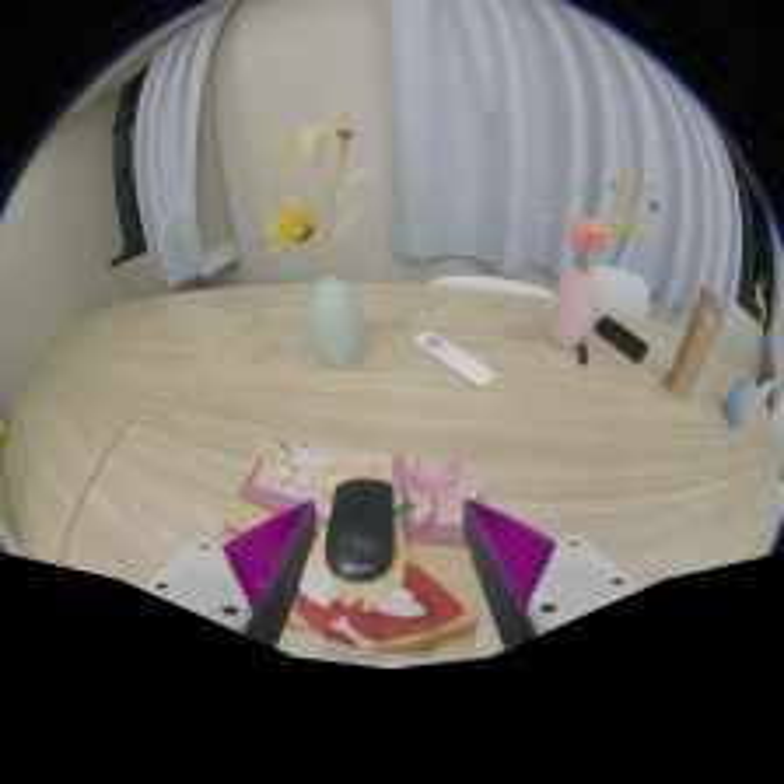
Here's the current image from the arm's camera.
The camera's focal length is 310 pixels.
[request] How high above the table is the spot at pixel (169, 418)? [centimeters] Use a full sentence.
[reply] Measured up from the table, the spot at pixel (169, 418) is at 0.0 centimetres.
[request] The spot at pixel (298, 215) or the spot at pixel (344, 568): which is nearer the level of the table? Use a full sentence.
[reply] Of the spot at pixel (298, 215) and the spot at pixel (344, 568), the spot at pixel (344, 568) is lower.
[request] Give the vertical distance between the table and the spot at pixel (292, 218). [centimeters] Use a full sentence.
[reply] Measured up from the table, the spot at pixel (292, 218) is at 22.4 centimetres.
